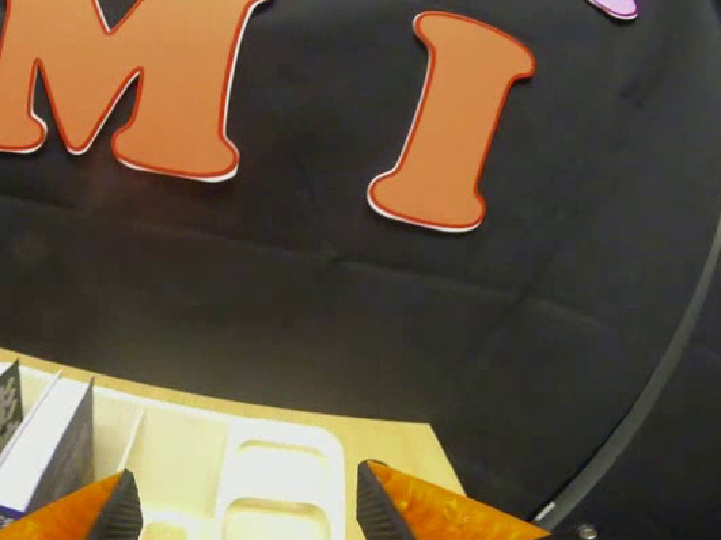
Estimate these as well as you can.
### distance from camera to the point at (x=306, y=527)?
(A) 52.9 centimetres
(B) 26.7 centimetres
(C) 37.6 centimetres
B

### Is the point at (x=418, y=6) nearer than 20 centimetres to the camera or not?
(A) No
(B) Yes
A

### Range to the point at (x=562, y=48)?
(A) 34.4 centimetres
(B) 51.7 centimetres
B

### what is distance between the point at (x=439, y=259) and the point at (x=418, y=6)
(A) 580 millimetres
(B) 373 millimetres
B

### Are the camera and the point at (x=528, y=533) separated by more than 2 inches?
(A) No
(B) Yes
B

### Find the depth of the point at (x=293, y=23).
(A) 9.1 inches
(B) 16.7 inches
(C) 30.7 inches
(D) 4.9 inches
B

